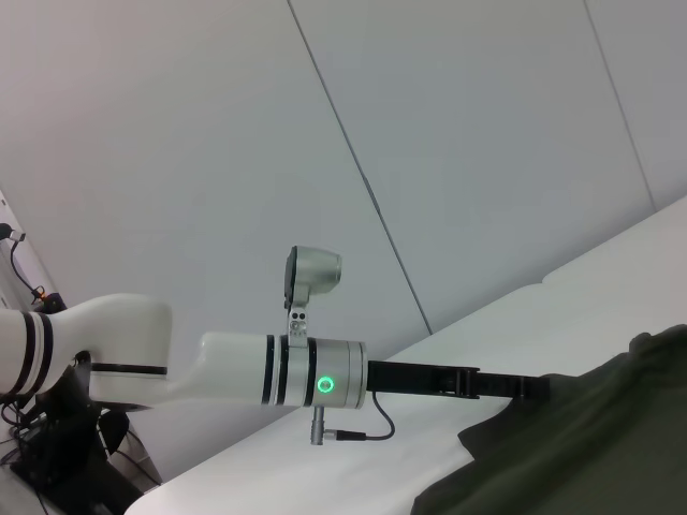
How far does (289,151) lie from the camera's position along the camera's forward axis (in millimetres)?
833

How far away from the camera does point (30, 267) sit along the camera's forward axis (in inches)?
82.29

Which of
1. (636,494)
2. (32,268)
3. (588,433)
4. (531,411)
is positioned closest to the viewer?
(636,494)

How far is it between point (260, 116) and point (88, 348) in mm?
411

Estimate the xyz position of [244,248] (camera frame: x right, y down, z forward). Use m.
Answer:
(-0.136, -0.015, 0.837)

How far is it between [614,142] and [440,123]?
10.61 inches

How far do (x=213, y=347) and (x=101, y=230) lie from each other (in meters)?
0.356

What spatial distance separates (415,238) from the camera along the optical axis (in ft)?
2.931

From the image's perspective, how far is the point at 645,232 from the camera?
903mm

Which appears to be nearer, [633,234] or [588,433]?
[588,433]

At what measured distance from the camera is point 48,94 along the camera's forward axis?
75.9 cm

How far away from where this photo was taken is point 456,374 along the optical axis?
574 millimetres

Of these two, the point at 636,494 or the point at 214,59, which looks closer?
the point at 636,494

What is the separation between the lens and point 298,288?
54.1cm

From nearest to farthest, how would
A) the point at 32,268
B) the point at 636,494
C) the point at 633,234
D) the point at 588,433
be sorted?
the point at 636,494 < the point at 588,433 < the point at 633,234 < the point at 32,268

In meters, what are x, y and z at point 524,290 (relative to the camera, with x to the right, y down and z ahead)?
(0.241, 0.042, 0.900)

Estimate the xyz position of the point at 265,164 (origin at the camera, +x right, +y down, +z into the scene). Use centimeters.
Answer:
(-10.7, -12.2, 82.8)

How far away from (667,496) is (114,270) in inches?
25.29

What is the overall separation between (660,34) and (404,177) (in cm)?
43.0

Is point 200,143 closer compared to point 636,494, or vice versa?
point 636,494

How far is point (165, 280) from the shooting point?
82.1 cm

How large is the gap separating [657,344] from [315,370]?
295 millimetres

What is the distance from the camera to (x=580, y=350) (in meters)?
0.664
